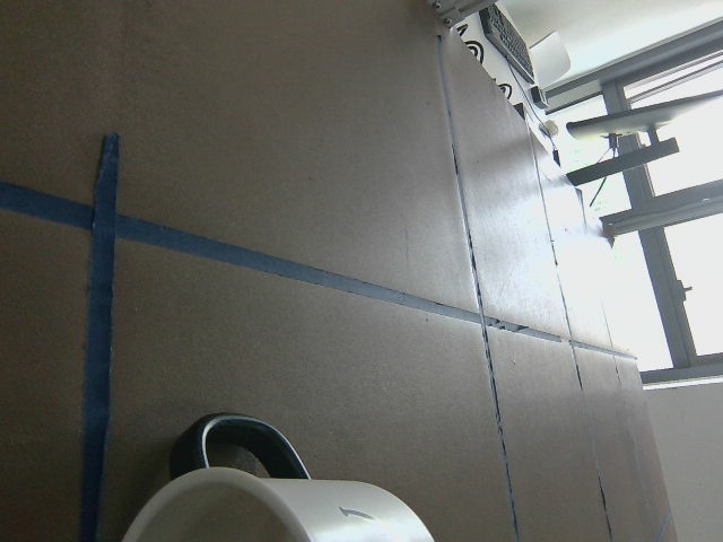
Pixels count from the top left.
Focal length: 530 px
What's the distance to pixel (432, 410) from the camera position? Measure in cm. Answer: 39.6 cm
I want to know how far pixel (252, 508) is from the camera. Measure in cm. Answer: 19.0 cm
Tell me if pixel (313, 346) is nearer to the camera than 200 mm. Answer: no
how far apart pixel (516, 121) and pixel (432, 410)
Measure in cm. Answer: 65.1 cm
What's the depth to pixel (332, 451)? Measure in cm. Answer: 29.0 cm
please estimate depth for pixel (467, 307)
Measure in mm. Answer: 506 mm
